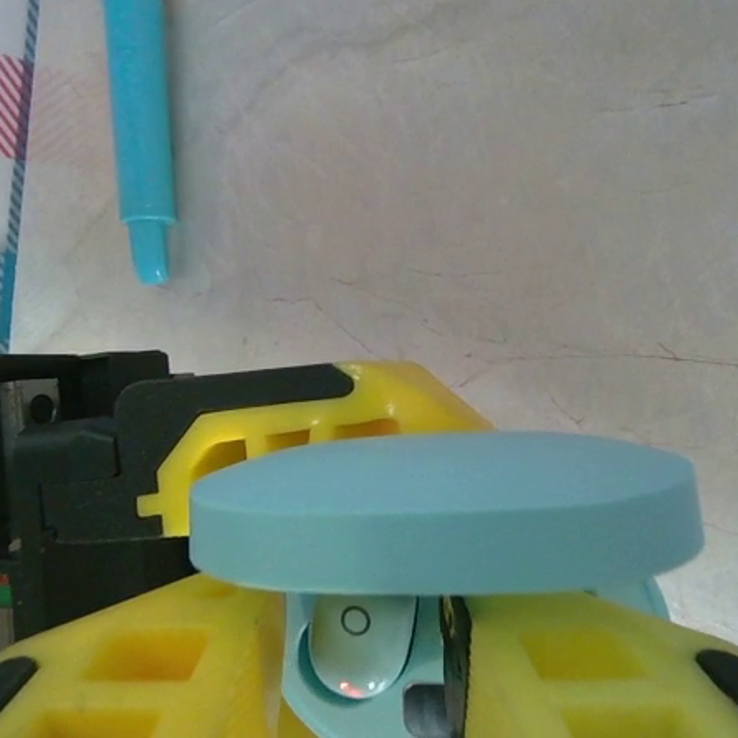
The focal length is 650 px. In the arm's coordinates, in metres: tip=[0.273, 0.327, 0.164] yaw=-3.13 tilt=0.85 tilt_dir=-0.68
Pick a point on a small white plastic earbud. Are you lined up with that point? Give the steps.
Small white plastic earbud: pixel (356, 649)
Going straight down, the gripper lands at: (366, 586)
Offset right in the picture ~ -0.002 m
Offset up in the picture ~ -0.010 m
Picture right, in the arm's axes = (cos(yaw), sin(yaw)) = (cos(-3.13), sin(-3.13)) = (-1.000, -0.012)
Picture up, in the arm's axes = (-sin(yaw), cos(yaw)) = (0.012, -1.000)
Move = offset right * picture right + offset up * picture up = -0.002 * (-1.000, -0.012) + (-0.010) * (0.012, -1.000) = (0.002, 0.010) m
Goal = tip + move = (0.273, 0.327) + (0.002, 0.010) = (0.275, 0.337) m
Distance to move = sqrt(0.002**2 + 0.010**2) = 0.010 m
Lined up (within 0.02 m)? 0.010 < 0.02, so yes
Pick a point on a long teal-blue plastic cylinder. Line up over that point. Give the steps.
Long teal-blue plastic cylinder: pixel (134, 93)
Going straight down, the gripper lands at: (366, 586)
Offset right in the picture ~ -0.270 m
Offset up in the picture ~ 0.190 m
Picture right, in the arm's axes = (cos(yaw), sin(yaw)) = (cos(-3.13), sin(-3.13)) = (-1.000, -0.012)
Picture up, in the arm's axes = (-sin(yaw), cos(yaw)) = (0.012, -1.000)
Move = offset right * picture right + offset up * picture up = -0.270 * (-1.000, -0.012) + 0.190 * (0.012, -1.000) = (0.272, -0.187) m
Goal = tip + move = (0.273, 0.327) + (0.272, -0.187) = (0.545, 0.140) m
Distance to move = sqrt(0.272**2 + (-0.187)**2) = 0.330 m
Lined up to begin with (within 0.02 m)? 0.330 >= 0.02, so no
